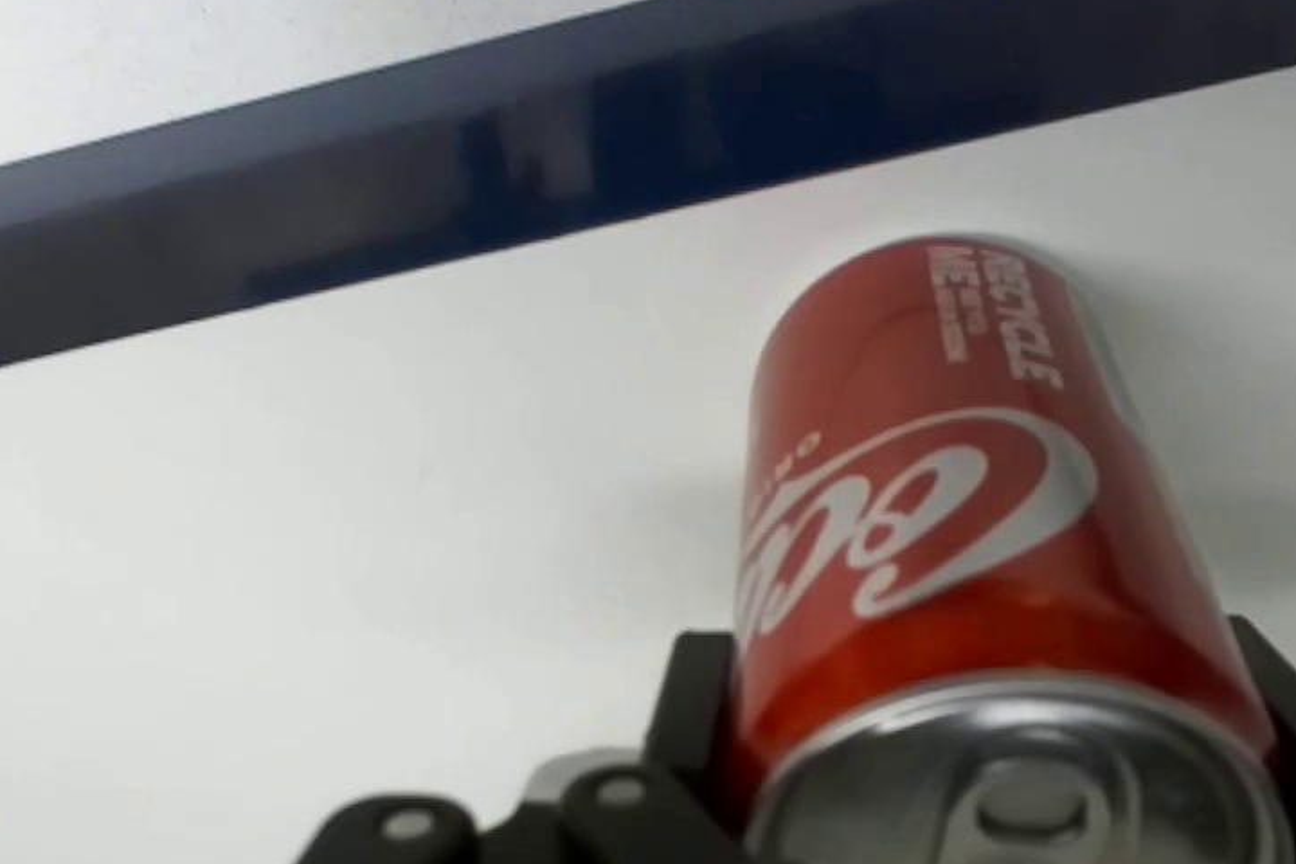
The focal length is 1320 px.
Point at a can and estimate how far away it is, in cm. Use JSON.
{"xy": [996, 726], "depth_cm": 12.8}
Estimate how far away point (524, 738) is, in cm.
27.3
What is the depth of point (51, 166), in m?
0.251
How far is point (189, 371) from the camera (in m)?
0.206
